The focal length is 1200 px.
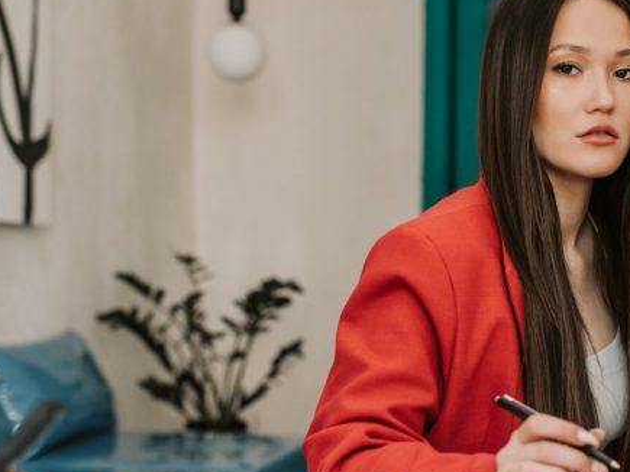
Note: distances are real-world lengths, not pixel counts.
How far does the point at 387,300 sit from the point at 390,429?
0.18 metres

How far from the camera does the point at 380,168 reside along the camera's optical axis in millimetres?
4823

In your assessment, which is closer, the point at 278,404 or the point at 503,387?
the point at 503,387

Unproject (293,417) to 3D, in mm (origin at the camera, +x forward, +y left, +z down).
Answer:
(4861, 87, 731)

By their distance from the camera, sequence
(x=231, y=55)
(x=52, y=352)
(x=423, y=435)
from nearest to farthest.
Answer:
(x=423, y=435), (x=52, y=352), (x=231, y=55)

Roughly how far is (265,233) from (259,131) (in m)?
0.41

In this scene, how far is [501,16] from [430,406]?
546 mm

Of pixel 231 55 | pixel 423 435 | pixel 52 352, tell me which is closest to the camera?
pixel 423 435

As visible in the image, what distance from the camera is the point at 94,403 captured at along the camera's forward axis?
11.7ft

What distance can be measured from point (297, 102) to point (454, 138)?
644 mm

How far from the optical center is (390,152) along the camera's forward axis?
4.81m

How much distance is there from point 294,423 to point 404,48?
1561mm

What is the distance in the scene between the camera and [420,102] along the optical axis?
479 cm

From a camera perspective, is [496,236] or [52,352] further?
[52,352]

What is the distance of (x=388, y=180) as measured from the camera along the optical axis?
481 centimetres

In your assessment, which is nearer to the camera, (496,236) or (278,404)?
(496,236)

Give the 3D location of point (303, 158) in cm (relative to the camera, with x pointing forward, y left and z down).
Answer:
(489, 4, -31)

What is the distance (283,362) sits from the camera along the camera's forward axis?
482cm

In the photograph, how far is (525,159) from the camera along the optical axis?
5.06 ft

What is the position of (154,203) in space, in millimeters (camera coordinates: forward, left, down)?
(4557, 583, -117)

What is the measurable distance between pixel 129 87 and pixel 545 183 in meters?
2.98

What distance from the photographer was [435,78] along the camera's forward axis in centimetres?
475

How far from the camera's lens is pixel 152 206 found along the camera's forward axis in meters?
4.54
